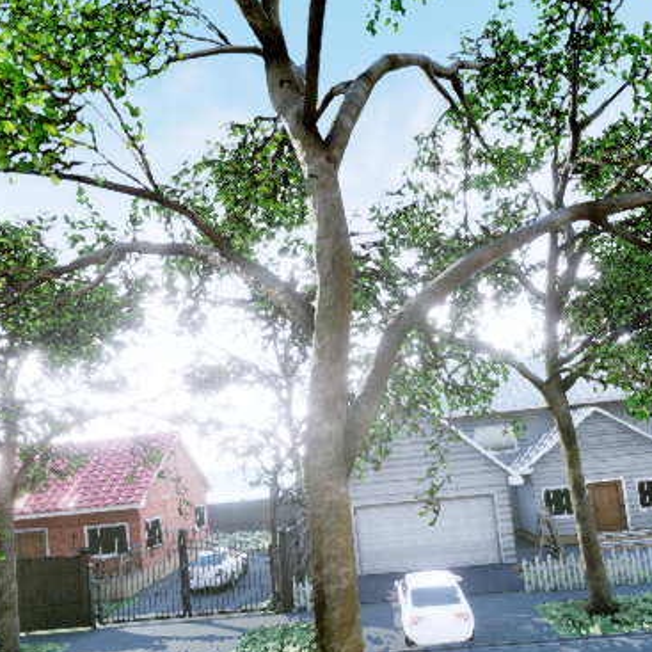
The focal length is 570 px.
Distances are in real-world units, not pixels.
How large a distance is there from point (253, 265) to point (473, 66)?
21.4 ft

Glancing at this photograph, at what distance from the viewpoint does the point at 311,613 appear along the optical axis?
16.9 m

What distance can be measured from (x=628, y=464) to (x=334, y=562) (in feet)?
75.5

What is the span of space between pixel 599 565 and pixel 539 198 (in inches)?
436

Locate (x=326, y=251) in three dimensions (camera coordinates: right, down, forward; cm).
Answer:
(0, -73, 614)

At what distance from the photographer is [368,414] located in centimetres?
589

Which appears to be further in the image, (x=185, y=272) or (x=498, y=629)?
(x=498, y=629)

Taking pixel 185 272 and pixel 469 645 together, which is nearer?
pixel 185 272

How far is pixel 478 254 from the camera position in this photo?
20.8 ft

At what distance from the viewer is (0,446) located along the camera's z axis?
1717cm

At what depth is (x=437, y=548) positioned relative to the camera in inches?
757

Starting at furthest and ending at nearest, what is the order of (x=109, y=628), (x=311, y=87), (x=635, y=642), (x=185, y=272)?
(x=109, y=628) → (x=635, y=642) → (x=185, y=272) → (x=311, y=87)

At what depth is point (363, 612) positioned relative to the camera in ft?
54.2

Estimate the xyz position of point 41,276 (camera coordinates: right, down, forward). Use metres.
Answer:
(-4.29, -0.68, 8.83)

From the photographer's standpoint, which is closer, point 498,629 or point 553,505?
point 498,629

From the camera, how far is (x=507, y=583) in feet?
57.5

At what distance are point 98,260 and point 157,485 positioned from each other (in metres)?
19.6

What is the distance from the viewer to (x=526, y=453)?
26.2m

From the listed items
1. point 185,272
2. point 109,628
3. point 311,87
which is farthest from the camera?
point 109,628

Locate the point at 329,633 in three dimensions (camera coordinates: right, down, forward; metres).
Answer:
(0.04, 3.03, 5.20)

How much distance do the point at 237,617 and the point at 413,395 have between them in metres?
12.6

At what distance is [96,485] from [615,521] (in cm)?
2293

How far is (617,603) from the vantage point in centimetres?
1467
